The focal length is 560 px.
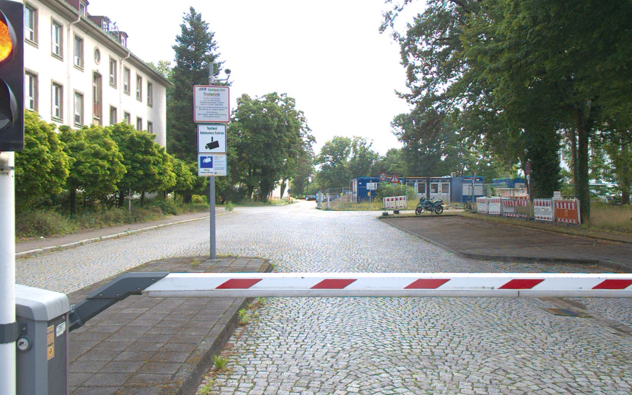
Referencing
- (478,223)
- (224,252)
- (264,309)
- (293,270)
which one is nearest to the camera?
(264,309)

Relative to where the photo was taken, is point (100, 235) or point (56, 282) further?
point (100, 235)

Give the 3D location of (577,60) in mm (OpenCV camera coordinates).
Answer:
(8398, -4199, 17849)

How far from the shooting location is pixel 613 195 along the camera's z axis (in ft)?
138

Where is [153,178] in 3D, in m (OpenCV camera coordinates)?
(-8.82, -1.01, 30.57)

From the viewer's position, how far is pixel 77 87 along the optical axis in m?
35.8

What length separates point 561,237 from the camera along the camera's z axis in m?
19.8

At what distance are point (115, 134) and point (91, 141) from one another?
394 centimetres

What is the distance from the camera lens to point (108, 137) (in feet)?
86.1

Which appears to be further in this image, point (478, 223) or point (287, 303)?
point (478, 223)

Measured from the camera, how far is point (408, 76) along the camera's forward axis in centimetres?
4001

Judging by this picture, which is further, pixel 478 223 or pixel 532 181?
pixel 532 181

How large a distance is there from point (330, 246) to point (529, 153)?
23399 mm

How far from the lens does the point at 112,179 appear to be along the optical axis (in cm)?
2594

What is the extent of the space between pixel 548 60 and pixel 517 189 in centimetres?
3576

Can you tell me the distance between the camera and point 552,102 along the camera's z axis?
23823mm

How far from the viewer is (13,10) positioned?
7.57 feet

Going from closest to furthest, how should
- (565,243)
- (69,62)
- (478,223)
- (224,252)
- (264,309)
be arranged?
(264,309) < (224,252) < (565,243) < (478,223) < (69,62)

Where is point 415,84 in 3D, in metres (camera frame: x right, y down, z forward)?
(7.18, -7.80, 40.39)

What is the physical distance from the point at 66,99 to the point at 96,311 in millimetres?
34881

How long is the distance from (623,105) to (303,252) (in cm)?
1213

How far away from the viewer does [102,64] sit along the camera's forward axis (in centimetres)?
3978

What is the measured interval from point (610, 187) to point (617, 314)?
36118mm
